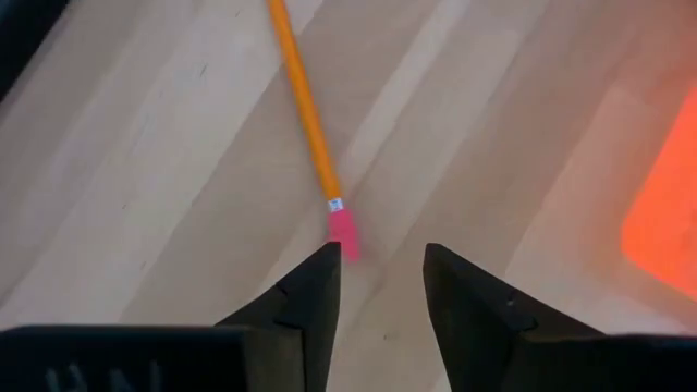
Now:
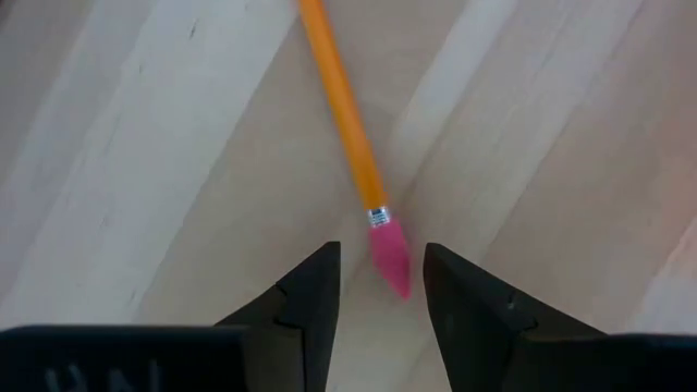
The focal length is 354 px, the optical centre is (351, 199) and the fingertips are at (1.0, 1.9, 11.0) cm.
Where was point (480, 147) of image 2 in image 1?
[408, 156]
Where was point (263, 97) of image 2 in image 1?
[254, 119]
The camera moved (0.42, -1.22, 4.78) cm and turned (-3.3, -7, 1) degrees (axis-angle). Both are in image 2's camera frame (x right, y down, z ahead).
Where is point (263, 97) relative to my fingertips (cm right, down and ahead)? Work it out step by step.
Match in image 1: (254, 119)
Lens distortion: small
Without the rotation = (254, 119) rotated by (3.3, 7, -1) degrees = (297, 101)
Parallax in x = 297 - 263 = 34 px
Pixels from centre = 297 - 351 = -54 px
Depth = (focal length * move right - pixels from centre * move ahead) / parallax = (354 * 0.42 - (-54) * 4.78) / 34 = (148.68 - (-258.12)) / 34 = 406.8 / 34 = 12.0 cm
Right of the camera = (x - centre x) * depth / focal length = (263 - 351) * 12.0 / 354 = -3.0 cm
Down from the camera = (y - centre y) * depth / focal length = (97 - 199) * 12.0 / 354 = -3.5 cm
From the fingertips = (right, down, depth) - fingertips = (-3.0, -3.5, 12.0) - (1.0, 1.9, 11.0) = (-4.0, -5.4, 1.0) cm
Between the fingers? no
